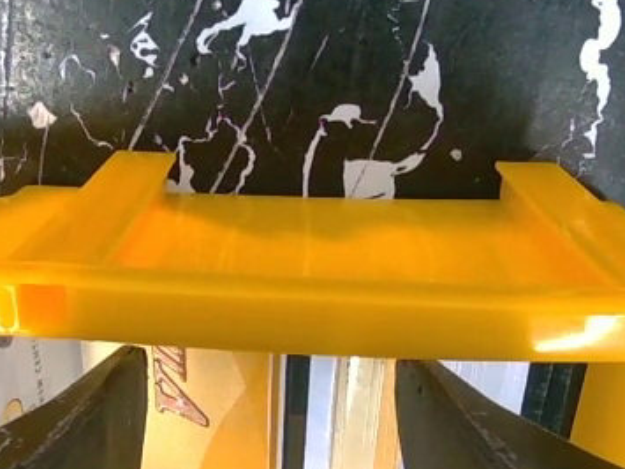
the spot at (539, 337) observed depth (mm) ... 96
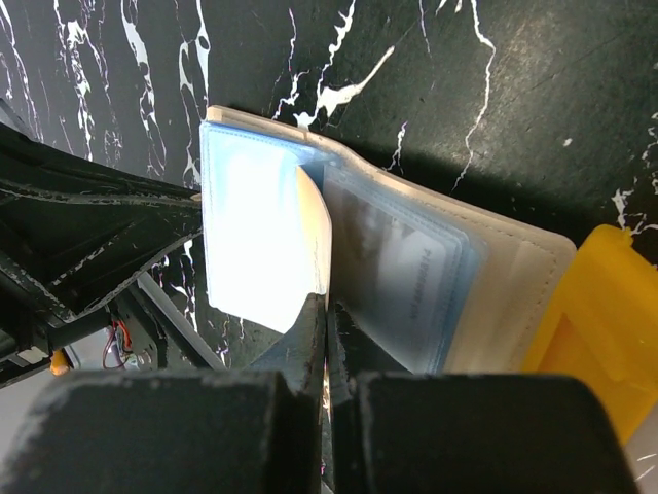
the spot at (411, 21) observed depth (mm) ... 111
